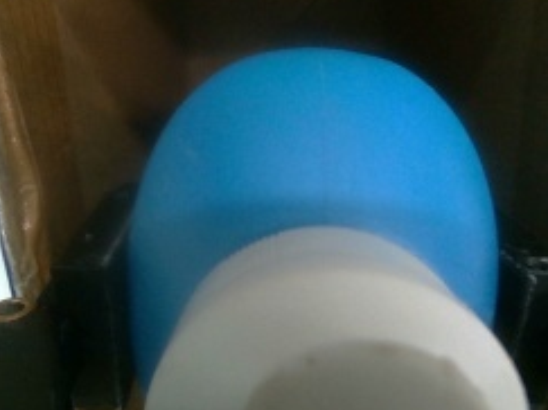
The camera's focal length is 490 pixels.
(1) Report the point-to-point distance between the surface at x=95, y=111 and the surface at x=186, y=23. Answer in cm. Roughly is fine. Return JSON.
Solution: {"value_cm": 12}
(2) Looking at this photo, what's the depth of the surface at x=50, y=57? Answer in cm. Roughly is fine. Return JSON.
Solution: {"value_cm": 9}
(3) From the camera, how far is the surface at x=86, y=3? Answer in cm. Roughly is fine. Return JSON.
Solution: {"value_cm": 11}
(4) Is the separation between the surface at x=95, y=111 and the camera under 20 centimetres? Return JSON.
Solution: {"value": true}
(5) Depth of the surface at x=546, y=167 from the viewer? Answer in cm. Roughly is fine. Return JSON.
Solution: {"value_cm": 10}
